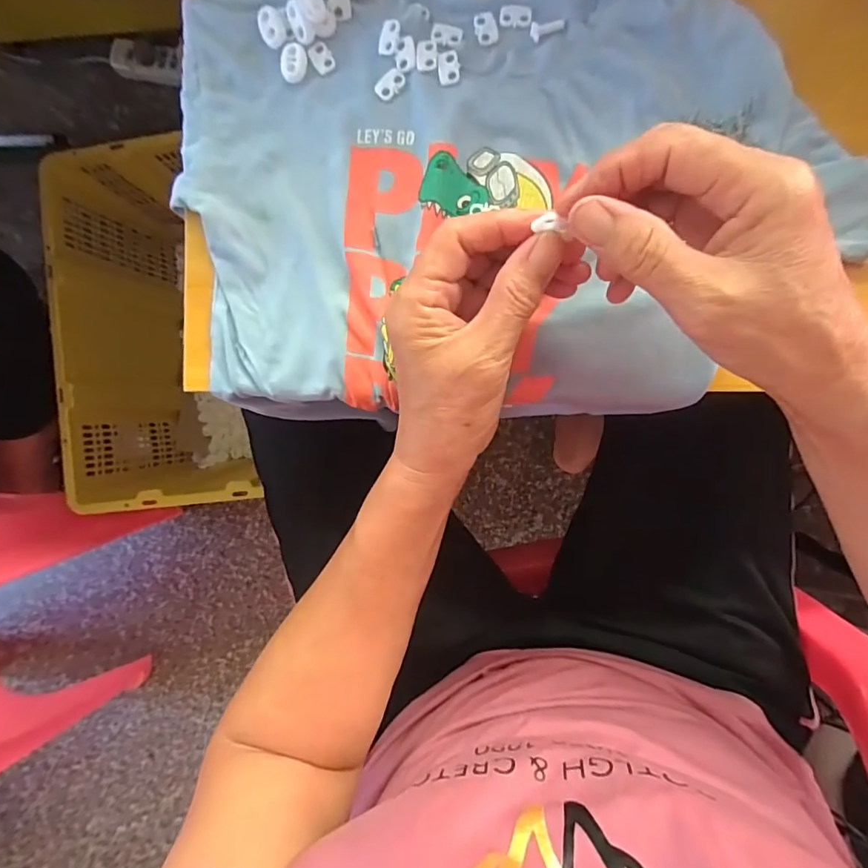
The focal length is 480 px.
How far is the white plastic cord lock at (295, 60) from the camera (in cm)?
28.9
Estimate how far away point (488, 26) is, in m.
0.28
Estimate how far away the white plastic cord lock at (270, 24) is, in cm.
28.7
